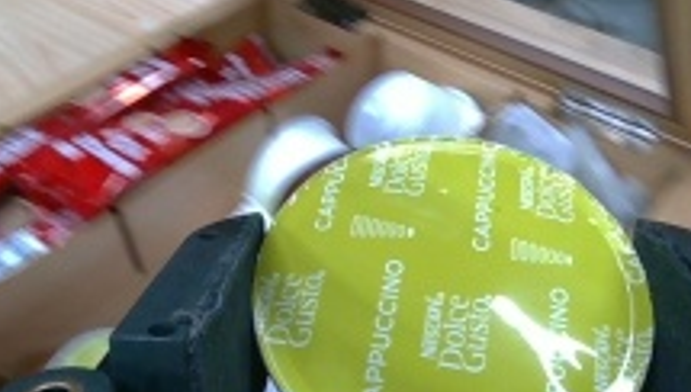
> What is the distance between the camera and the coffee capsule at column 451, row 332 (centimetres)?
7.8 centimetres
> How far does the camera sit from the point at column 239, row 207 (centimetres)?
27.2 centimetres
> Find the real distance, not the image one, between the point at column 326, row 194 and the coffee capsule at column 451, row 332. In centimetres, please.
2.5 centimetres
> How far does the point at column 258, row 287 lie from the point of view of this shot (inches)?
3.3 inches
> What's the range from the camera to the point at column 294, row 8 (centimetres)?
33.2 centimetres
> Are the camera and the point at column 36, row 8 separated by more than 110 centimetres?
no
